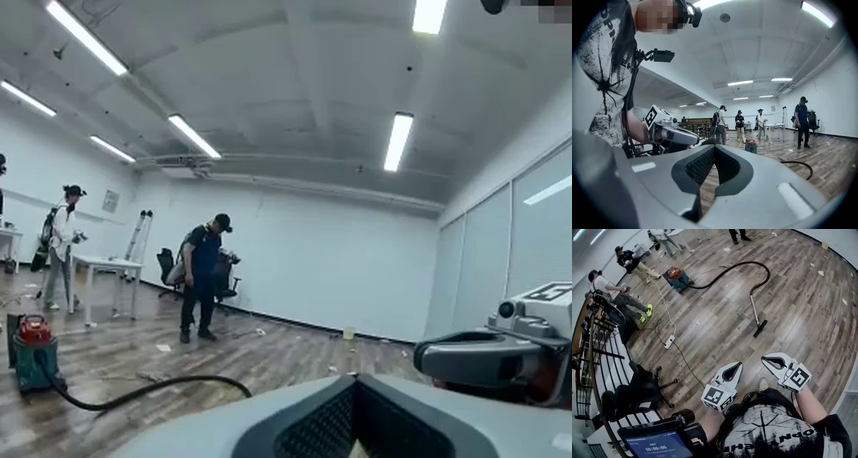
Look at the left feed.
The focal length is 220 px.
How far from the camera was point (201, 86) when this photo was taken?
11.575 ft

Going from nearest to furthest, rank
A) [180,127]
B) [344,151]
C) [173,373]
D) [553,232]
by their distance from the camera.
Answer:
[553,232], [173,373], [180,127], [344,151]

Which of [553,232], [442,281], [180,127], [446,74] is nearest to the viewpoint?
[553,232]

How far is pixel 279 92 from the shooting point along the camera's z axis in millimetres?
3433

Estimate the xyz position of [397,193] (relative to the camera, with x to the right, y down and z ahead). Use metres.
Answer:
(2.048, -0.745, 3.904)

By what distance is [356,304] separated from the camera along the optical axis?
12.622ft

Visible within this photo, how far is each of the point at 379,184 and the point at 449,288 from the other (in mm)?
2345

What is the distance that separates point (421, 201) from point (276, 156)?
2.729 meters

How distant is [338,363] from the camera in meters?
2.435

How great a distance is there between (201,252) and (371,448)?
3008 millimetres

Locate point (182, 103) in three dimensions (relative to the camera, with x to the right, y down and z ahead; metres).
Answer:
(-1.962, -2.299, 3.995)

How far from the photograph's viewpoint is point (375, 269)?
3891 millimetres

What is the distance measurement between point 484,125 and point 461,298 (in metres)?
2.463

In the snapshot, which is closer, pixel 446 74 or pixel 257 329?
pixel 446 74

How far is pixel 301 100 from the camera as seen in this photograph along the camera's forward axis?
350.4 centimetres

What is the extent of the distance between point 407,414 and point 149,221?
6.791 m

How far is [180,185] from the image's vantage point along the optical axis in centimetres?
576.8

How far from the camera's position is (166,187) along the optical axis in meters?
5.948

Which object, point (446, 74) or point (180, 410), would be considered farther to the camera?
point (446, 74)

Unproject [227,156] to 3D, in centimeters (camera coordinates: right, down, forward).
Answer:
(-111.1, -136.6, 434.1)

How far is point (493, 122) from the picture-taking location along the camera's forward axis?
1971 millimetres

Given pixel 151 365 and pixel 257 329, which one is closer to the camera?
pixel 151 365

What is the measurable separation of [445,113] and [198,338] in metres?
4.580
